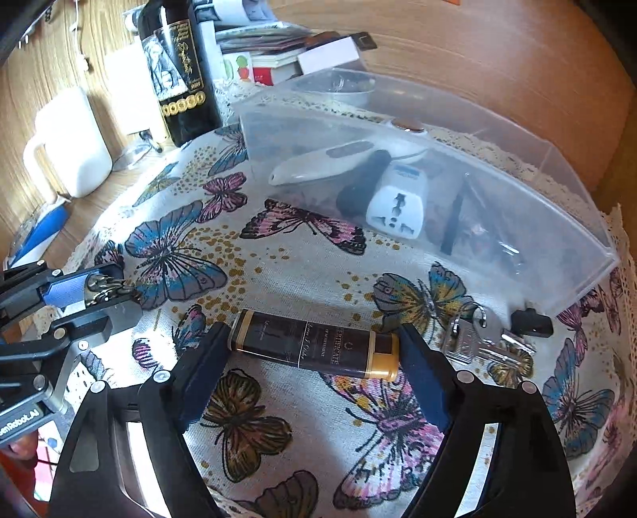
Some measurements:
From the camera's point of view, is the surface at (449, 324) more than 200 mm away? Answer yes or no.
no
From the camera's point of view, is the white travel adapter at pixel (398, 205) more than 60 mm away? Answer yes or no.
yes
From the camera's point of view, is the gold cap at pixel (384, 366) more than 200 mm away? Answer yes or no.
no
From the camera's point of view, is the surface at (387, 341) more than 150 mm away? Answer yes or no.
no
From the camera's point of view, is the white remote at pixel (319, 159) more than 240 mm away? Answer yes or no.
no
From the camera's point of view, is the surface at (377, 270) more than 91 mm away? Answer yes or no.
yes
